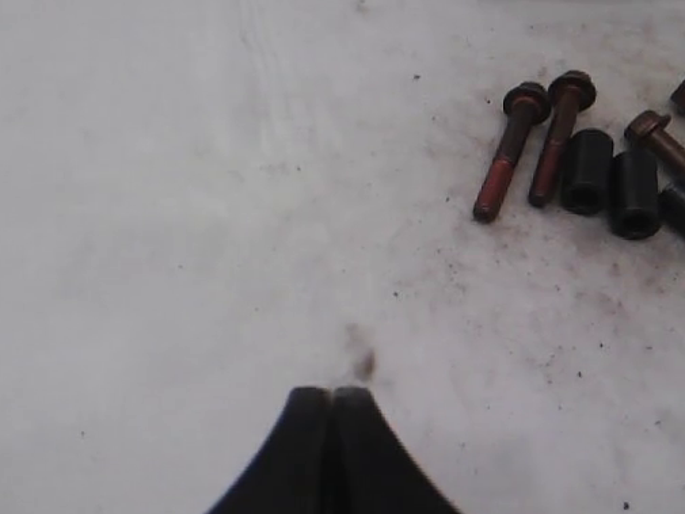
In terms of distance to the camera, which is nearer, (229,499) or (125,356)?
(229,499)

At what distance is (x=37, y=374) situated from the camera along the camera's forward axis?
7.76 inches

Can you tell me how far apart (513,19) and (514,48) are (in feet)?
0.08

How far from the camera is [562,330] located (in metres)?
0.24

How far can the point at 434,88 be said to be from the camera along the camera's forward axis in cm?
30.9

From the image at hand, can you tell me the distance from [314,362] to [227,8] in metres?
0.19

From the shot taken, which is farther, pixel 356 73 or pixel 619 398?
pixel 356 73

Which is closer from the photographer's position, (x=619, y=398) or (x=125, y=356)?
(x=125, y=356)

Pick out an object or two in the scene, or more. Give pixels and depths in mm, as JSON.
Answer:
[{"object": "bolts", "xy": [507, 151], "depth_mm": 279}]

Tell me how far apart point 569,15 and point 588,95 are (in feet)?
0.27

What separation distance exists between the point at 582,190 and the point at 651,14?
0.562ft

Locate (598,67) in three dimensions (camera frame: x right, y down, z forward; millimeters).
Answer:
(127, -95, 340)

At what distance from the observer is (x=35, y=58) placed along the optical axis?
0.28 m

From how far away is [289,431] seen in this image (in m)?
0.10

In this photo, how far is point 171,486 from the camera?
185 millimetres

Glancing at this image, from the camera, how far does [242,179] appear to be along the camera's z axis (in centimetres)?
25.6

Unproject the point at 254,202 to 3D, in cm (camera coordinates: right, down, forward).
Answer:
(-3.3, -2.0, 25.1)

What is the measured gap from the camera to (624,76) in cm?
33.9
